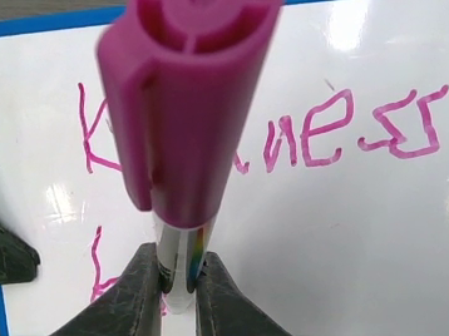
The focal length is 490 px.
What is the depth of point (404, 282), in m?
0.158
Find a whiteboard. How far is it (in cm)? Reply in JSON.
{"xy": [405, 203], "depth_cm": 15.3}
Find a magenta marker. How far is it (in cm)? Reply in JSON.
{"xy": [182, 55], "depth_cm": 4.6}
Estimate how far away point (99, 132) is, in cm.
19.0
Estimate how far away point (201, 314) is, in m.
0.096
